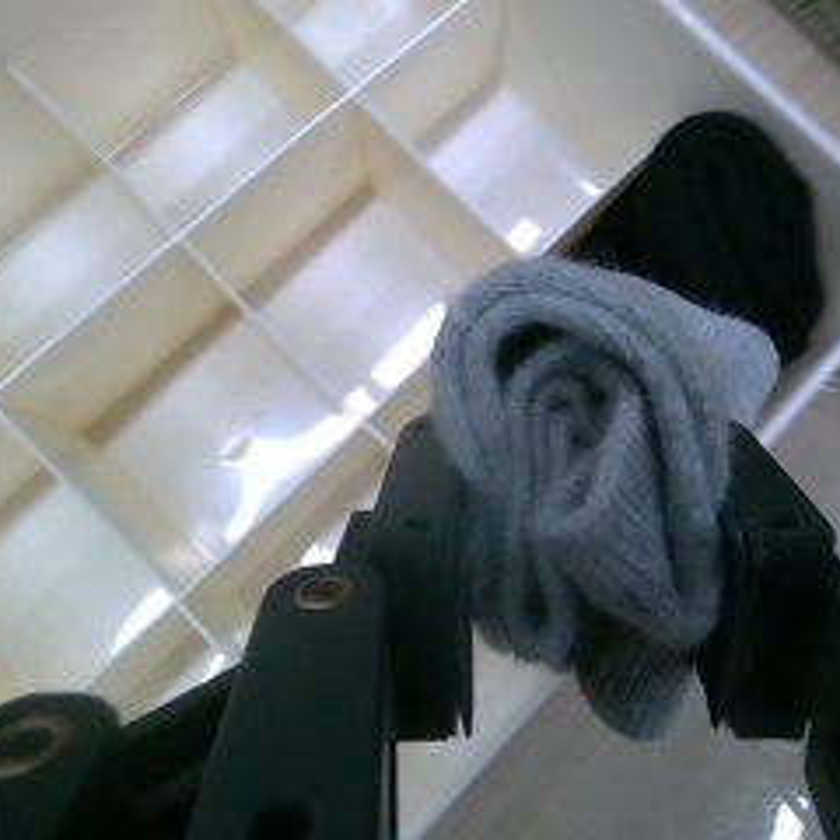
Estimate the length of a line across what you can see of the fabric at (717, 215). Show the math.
Actual size ≈ 4.6 cm
Endpoints: (638, 177), (817, 264)
Size in the image = √((817 - 638)² + (264 - 177)²) = 199 px
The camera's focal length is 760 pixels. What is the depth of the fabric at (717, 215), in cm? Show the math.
Depth = focal length × actual size / size in the image = 760 × 4.6 / 199 = 17.6 cm
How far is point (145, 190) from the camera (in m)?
0.230
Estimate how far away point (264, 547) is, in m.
0.203
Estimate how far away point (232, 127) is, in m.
0.235
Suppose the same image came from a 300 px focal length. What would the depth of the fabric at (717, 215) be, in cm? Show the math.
Depth = focal length × actual size / size in the image = 300 × 4.6 / 199 = 6.9 cm
